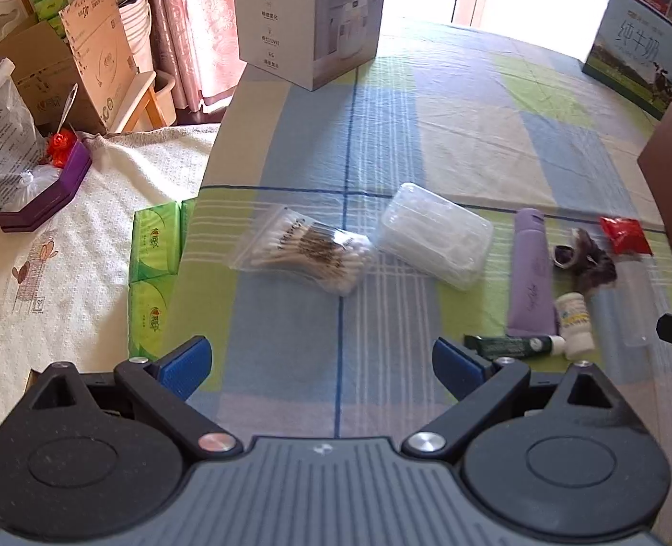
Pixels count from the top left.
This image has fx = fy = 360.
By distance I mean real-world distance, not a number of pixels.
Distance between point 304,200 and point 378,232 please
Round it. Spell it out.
seven centimetres

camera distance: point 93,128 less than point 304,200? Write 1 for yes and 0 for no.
0

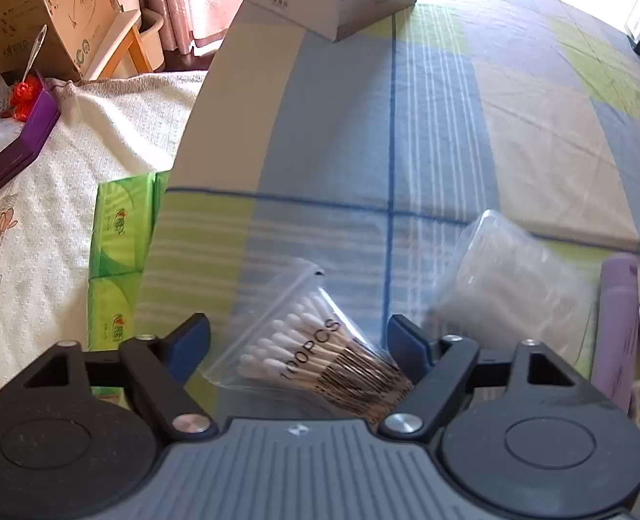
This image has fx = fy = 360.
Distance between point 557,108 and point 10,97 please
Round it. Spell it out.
ninety-seven centimetres

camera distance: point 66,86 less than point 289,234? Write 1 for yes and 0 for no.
0

